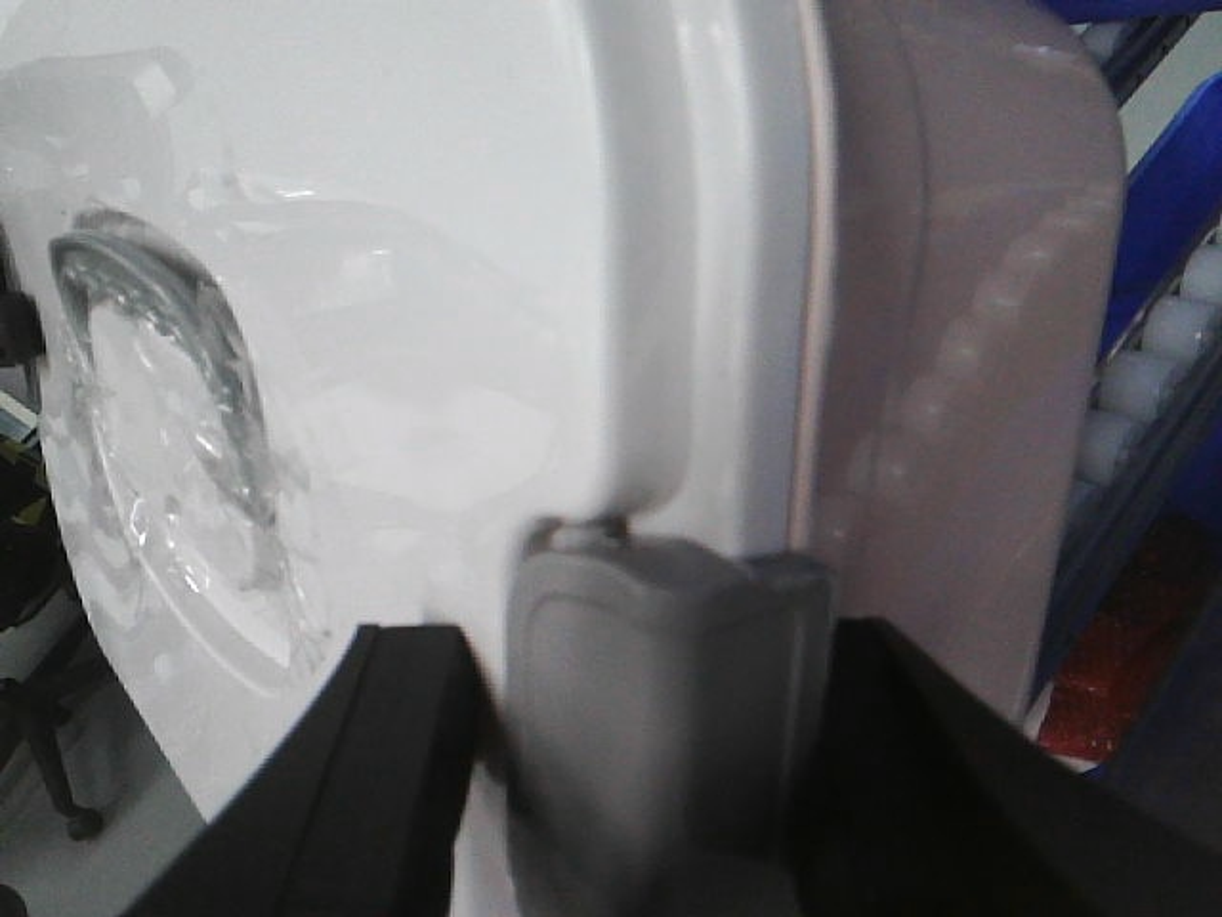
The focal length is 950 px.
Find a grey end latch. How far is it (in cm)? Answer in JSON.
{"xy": [669, 663], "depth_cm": 8.1}
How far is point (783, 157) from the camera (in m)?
0.082
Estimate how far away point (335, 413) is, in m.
0.126
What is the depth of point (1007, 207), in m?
0.103
